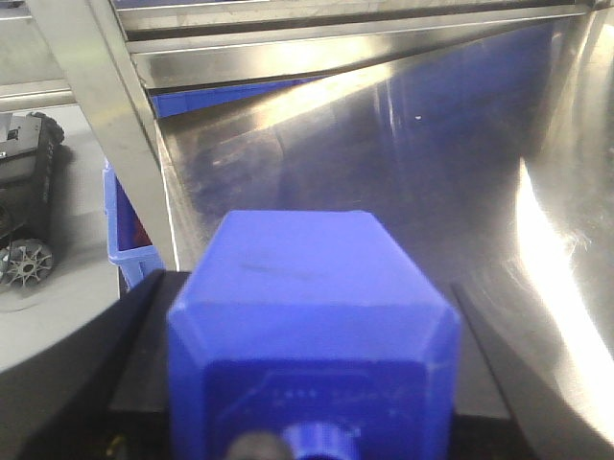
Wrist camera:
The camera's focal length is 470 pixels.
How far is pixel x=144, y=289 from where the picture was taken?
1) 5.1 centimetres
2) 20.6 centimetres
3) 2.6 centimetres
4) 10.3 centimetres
4
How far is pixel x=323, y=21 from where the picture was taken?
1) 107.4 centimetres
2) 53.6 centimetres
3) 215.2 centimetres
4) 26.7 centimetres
2
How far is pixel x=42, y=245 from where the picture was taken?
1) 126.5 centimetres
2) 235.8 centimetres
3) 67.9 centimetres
1
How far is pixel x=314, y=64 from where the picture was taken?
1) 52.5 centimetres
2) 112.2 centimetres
1
